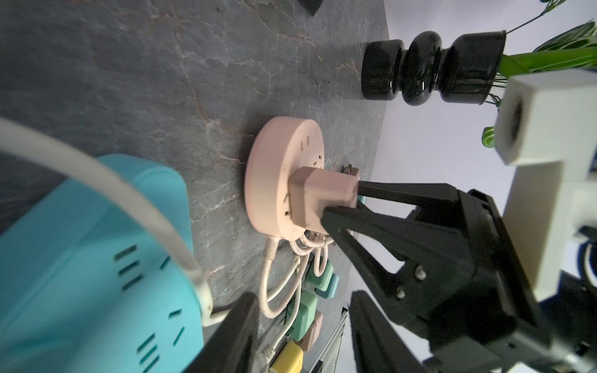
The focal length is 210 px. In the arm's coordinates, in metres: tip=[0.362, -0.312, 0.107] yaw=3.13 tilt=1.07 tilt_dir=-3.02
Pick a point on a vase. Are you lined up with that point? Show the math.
Vase: pixel (457, 70)
Going straight down, the gripper lands at: (185, 245)
Error right in the picture ≈ 0.337 m
Error up in the picture ≈ 0.118 m
Picture right, in the arm's axes = (cos(yaw), sin(yaw)) = (cos(3.13), sin(3.13)) = (-1.000, 0.012)
Picture up, in the arm's axes = (-sin(yaw), cos(yaw)) = (-0.012, -1.000)
Move = error right × picture right + error up × picture up = 0.337 × (-1.000, 0.012) + 0.118 × (-0.012, -1.000) = (-0.338, -0.114) m
Target = tip + move = (0.362, -0.312) + (-0.338, -0.114) = (0.024, -0.426) m
Distance to move = √((-0.338)² + (-0.114)²) = 0.357 m
Lined up (within 0.02 m)? 0.357 ≥ 0.02, so no
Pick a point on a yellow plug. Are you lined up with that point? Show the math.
Yellow plug: pixel (293, 355)
Going straight down, the gripper lands at: (185, 245)
Error right in the picture ≈ 0.098 m
Error up in the picture ≈ -0.222 m
Picture right, in the arm's axes = (cos(yaw), sin(yaw)) = (cos(3.13), sin(3.13)) = (-1.000, 0.012)
Picture up, in the arm's axes = (-sin(yaw), cos(yaw)) = (-0.012, -1.000)
Move = error right × picture right + error up × picture up = 0.098 × (-1.000, 0.012) + (-0.222) × (-0.012, -1.000) = (-0.095, 0.223) m
Target = tip + move = (0.362, -0.312) + (-0.095, 0.223) = (0.267, -0.089) m
Distance to move = √((-0.095)² + 0.223²) = 0.242 m
Lined up (within 0.02 m)? 0.242 ≥ 0.02, so no
